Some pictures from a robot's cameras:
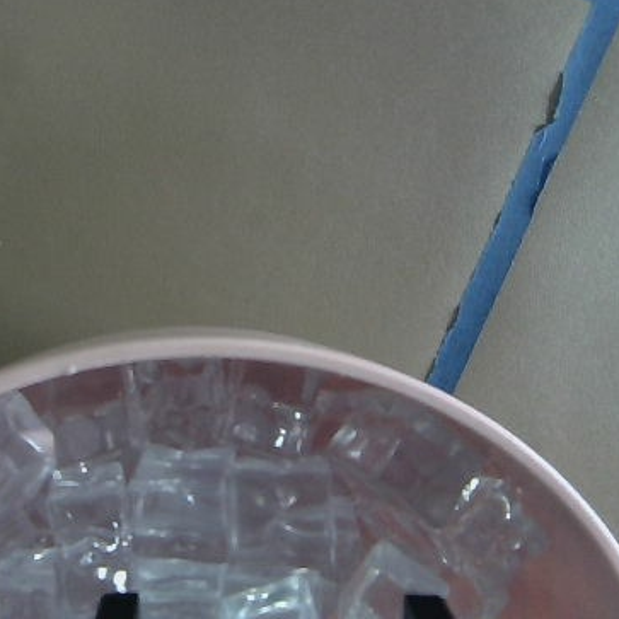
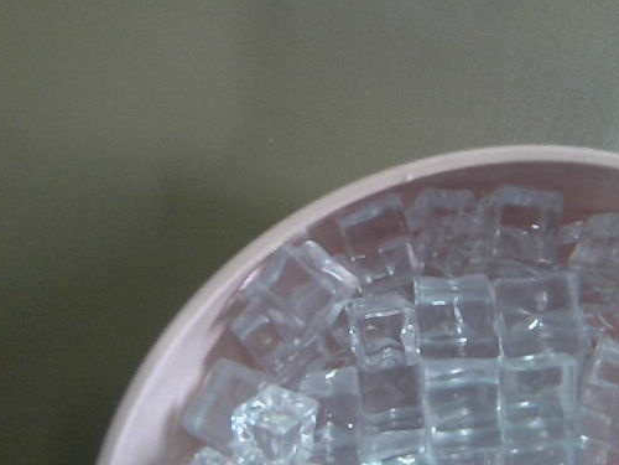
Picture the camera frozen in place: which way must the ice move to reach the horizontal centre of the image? left
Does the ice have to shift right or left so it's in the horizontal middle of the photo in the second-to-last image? right
